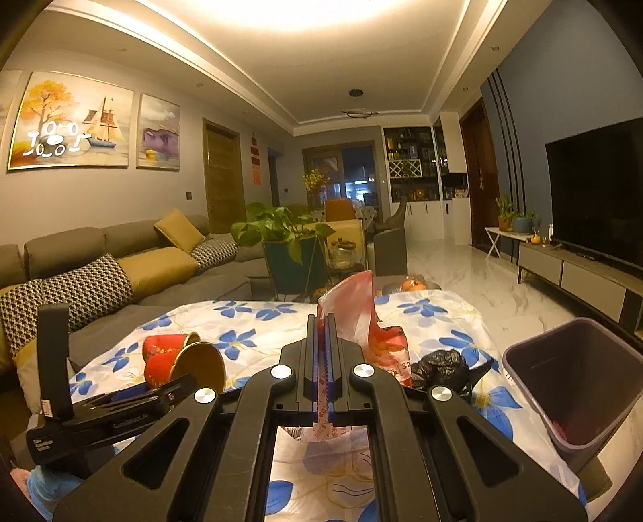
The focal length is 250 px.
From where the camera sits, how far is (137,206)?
1688mm

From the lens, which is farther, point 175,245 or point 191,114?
point 191,114

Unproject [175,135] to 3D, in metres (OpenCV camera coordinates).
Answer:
(-1.511, -1.345, 2.038)

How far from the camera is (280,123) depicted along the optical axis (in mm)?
3951

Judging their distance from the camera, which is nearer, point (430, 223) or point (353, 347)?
point (353, 347)

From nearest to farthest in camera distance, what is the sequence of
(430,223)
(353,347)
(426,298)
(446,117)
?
(353,347) < (426,298) < (446,117) < (430,223)

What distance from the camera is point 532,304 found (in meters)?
1.358

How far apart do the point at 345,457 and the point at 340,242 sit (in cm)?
97.6

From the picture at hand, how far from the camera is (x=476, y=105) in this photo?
2.576 metres

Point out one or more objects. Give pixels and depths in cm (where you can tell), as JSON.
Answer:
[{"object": "crumpled black plastic bag", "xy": [442, 370]}, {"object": "planter", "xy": [287, 276], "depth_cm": 67.5}, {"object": "dark purple bin", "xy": [575, 386]}, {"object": "red-and-white plastic bag", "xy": [354, 305], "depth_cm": 14.4}, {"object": "sofa", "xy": [134, 239], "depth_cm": 144.8}]

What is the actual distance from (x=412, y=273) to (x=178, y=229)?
240.8 cm

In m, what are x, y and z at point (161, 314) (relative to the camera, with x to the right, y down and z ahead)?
(-0.716, 0.229, 0.945)

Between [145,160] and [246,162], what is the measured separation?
2081 millimetres

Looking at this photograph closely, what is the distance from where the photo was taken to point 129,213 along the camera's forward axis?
160.4cm

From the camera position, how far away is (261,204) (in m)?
0.648

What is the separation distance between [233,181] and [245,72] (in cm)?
159.3

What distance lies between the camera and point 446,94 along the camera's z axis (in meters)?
2.773

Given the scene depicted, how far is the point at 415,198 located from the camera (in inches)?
179.62
